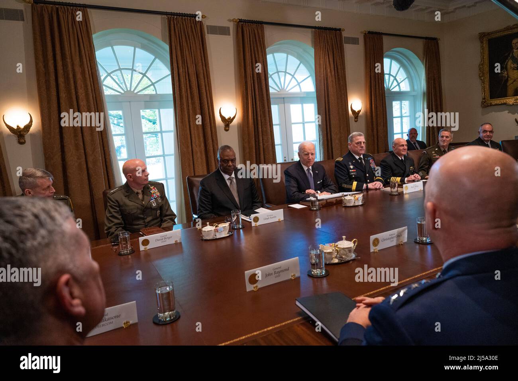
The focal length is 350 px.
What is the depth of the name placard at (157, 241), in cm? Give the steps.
Edges: (139, 244), (181, 235)
Actual span ≈ 26.3 cm
Span in pixels = √((181 − 139)² + (244 − 235)²) = 43 px
Depth = focal length × actual span / span in pixels = 350 × 26.3 / 43 = 214.1 cm
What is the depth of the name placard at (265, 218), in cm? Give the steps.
Edges: (251, 220), (283, 214)
Actual span ≈ 23.9 cm
Span in pixels = √((283 − 251)² + (220 − 214)²) = 33 px
Depth = focal length × actual span / span in pixels = 350 × 23.9 / 33 = 253.5 cm
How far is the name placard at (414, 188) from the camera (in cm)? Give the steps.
Edges: (402, 189), (422, 185)
Actual span ≈ 20.0 cm
Span in pixels = √((422 − 402)² + (189 − 185)²) = 20 px
Depth = focal length × actual span / span in pixels = 350 × 20.0 / 20 = 350.0 cm
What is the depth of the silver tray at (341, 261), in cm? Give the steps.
Edges: (325, 264), (358, 256)
Actual span ≈ 15.7 cm
Span in pixels = √((358 − 325)² + (264 − 256)²) = 34 px
Depth = focal length × actual span / span in pixels = 350 × 15.7 / 34 = 161.6 cm
